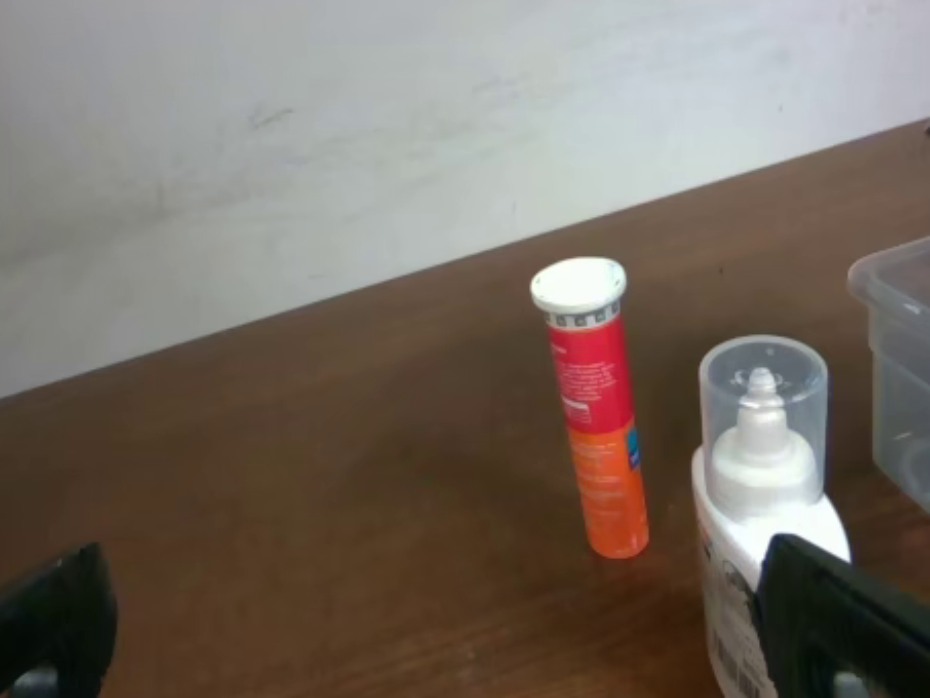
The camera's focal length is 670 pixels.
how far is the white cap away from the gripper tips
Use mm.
Around 163 mm to the white cap.
